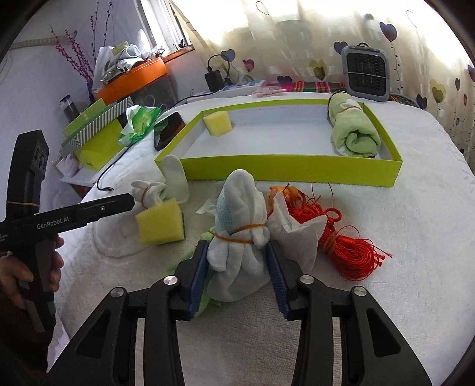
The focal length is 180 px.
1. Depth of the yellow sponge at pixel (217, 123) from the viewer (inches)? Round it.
10 in.
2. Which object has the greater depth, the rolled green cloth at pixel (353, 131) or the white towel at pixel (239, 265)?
The rolled green cloth.
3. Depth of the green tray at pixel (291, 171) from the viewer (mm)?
163 mm.
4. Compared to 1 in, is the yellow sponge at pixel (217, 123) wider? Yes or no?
Yes.
